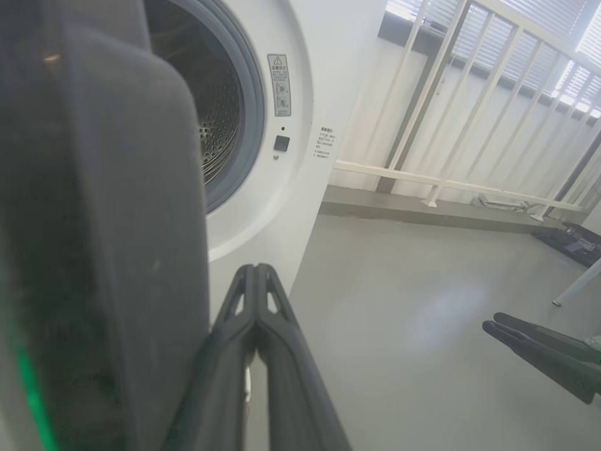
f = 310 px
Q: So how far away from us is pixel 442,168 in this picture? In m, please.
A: 1.654 m
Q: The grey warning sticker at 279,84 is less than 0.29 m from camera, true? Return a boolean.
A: false
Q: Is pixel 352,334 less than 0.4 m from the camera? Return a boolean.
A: false
